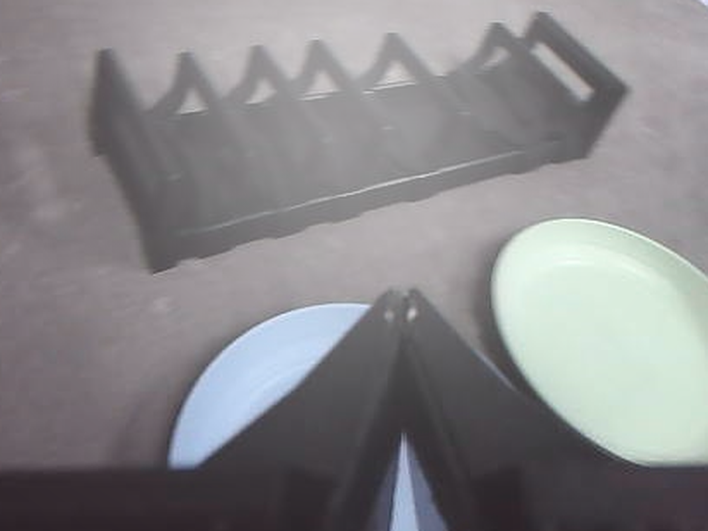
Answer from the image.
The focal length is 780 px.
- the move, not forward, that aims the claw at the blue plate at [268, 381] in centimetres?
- left by 7.2 cm; down by 19.2 cm
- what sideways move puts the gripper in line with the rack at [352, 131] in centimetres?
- left by 3.5 cm
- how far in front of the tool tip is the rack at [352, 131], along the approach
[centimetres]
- around 41.5 cm
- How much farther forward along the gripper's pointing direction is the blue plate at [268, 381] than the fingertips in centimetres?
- around 24.3 cm
